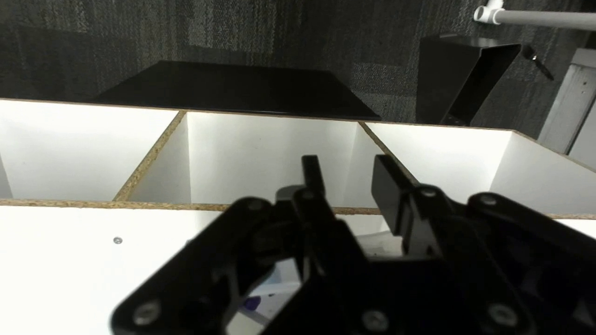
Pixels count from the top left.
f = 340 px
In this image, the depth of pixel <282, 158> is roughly 58.8 centimetres.
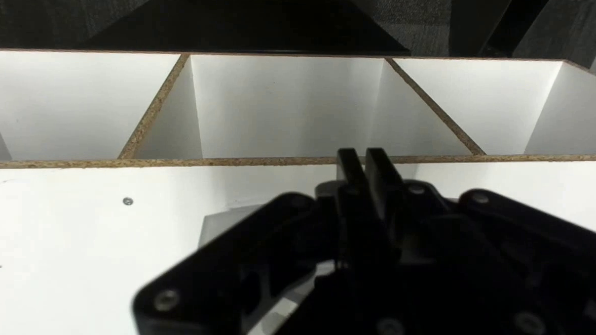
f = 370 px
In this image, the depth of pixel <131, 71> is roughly 50.8 centimetres.
